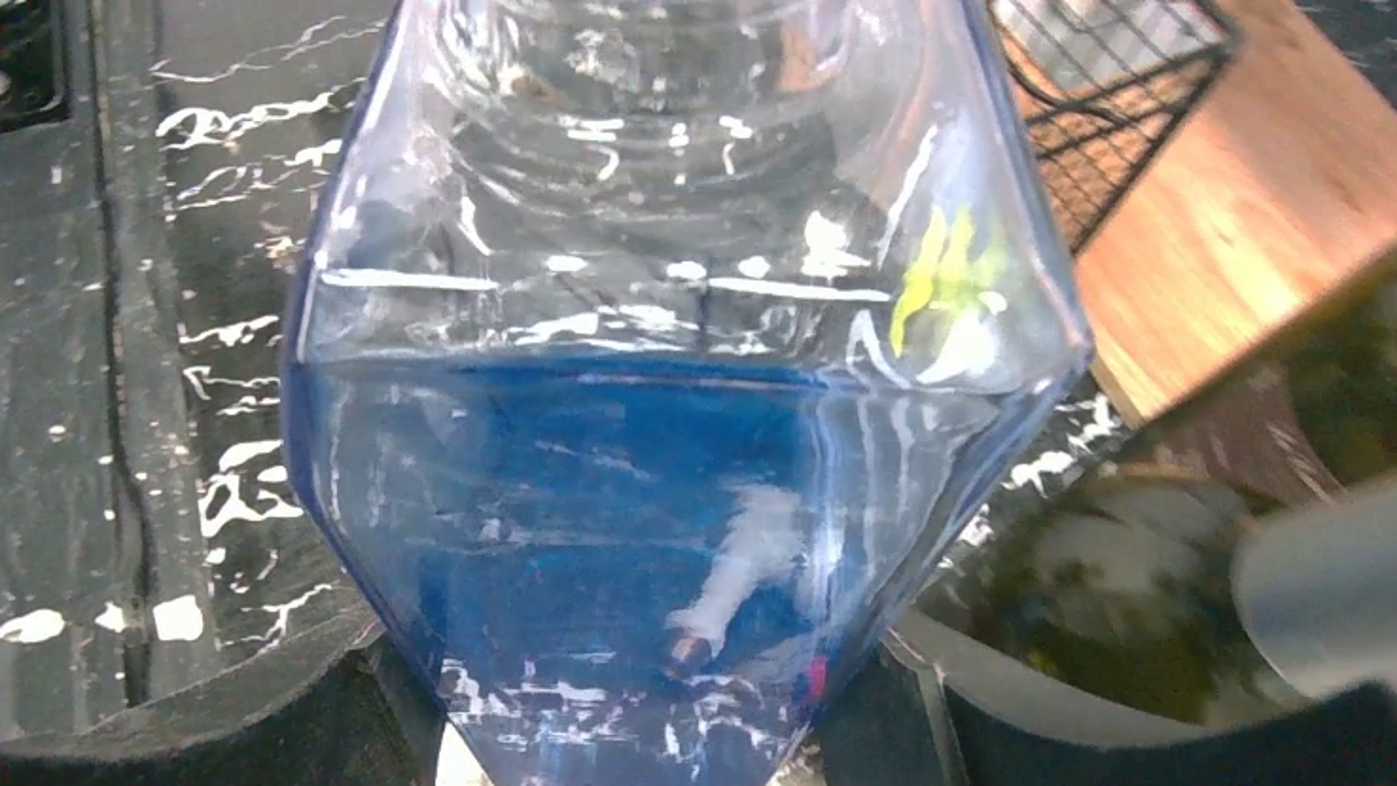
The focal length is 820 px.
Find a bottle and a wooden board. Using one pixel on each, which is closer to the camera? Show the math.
Bottle: at (686, 355), depth: about 5.8 cm
Wooden board: at (1297, 175), depth: about 40.6 cm
Comparison: 5.8 < 40.6
Closer: bottle
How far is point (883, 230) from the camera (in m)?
0.063
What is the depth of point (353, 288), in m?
0.061
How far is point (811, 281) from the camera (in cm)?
6.1
